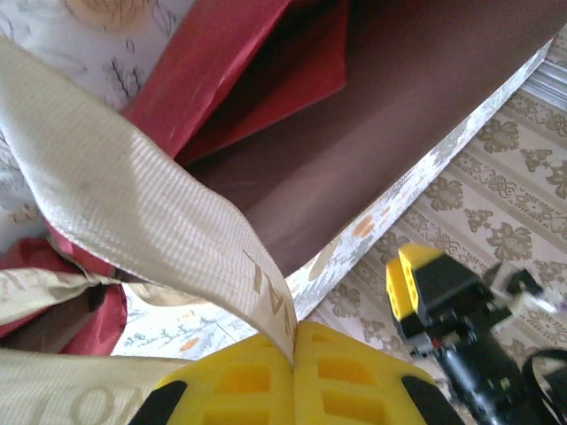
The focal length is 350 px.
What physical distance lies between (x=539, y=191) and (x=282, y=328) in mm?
674

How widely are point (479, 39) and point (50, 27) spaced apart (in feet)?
0.47

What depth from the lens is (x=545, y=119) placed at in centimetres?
60.4

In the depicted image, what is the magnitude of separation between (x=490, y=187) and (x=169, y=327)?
0.59m

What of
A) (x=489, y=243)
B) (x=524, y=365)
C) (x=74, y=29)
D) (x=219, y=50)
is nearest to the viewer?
(x=219, y=50)

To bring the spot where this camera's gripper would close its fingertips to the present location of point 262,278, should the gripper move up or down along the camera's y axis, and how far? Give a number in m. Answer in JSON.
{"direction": "up", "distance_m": 0.020}

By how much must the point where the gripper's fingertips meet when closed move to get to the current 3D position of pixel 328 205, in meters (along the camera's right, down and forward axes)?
(0.014, -0.037, 0.037)

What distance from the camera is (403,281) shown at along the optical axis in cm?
36.4

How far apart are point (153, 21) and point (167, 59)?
39mm

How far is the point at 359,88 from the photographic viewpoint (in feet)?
0.37

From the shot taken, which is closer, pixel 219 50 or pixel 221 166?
pixel 219 50

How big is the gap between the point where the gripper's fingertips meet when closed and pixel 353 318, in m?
0.62

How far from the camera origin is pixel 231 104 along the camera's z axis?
0.11 metres

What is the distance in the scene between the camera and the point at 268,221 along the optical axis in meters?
0.12

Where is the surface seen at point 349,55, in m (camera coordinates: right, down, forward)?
(0.021, -0.052, 0.113)

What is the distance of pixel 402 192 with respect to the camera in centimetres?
52.1

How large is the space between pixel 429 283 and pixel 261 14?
0.27m

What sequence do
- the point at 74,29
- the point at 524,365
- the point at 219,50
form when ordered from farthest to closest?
the point at 524,365
the point at 74,29
the point at 219,50

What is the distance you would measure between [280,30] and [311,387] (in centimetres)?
9.9

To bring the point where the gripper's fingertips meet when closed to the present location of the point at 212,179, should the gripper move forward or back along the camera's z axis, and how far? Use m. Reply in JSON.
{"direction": "forward", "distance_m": 0.022}

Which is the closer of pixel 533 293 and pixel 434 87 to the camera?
pixel 434 87

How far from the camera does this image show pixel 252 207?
0.380 feet

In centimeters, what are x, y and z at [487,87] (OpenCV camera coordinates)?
(7.7, -4.8, 13.1)

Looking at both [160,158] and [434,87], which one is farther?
[434,87]

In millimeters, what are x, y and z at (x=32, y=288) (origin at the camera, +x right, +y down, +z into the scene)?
(-89, 26, 119)

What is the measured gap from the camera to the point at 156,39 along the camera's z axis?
0.14 metres

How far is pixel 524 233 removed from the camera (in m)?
0.58
